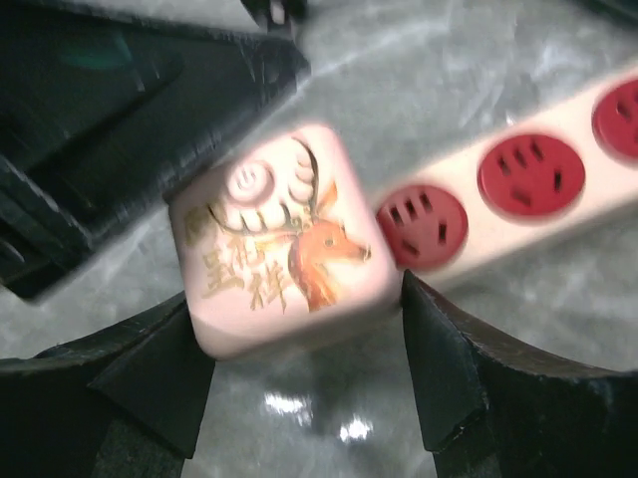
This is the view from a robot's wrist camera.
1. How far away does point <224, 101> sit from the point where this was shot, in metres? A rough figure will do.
Somewhere near 0.10 metres.
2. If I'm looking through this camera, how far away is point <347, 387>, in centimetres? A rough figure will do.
Depth: 17 centimetres.
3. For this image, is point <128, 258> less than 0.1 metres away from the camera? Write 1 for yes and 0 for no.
0
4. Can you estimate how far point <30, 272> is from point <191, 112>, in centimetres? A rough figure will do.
Around 5 centimetres, point to point.
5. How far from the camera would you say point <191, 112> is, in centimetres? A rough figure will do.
Looks like 10 centimetres.
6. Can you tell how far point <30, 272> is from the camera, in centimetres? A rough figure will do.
It's roughly 9 centimetres from the lens.
